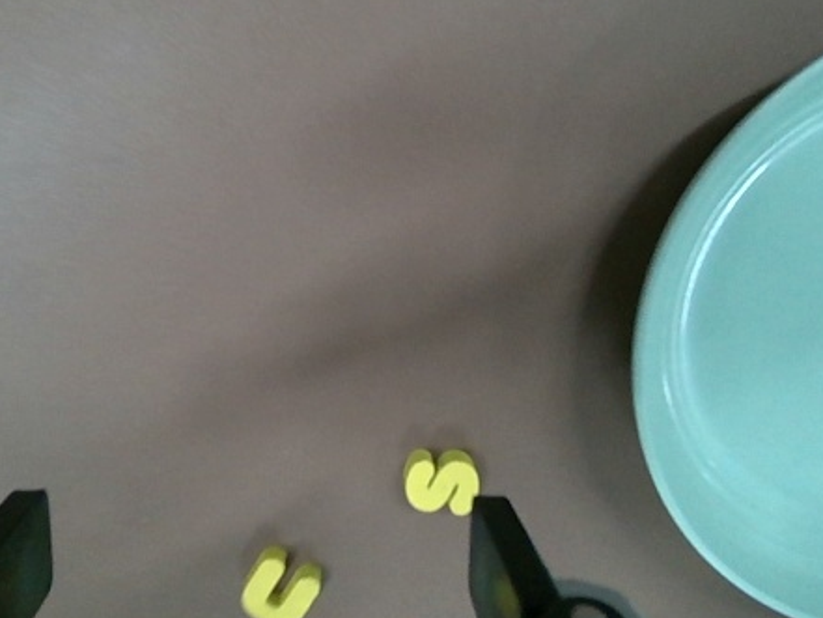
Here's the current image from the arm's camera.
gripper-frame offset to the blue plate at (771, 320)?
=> 15.6 cm right, 3.0 cm up, 6.5 cm forward
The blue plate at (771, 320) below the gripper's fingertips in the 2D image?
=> nope
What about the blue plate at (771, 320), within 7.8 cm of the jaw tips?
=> nope
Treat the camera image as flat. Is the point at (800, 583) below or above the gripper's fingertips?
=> below
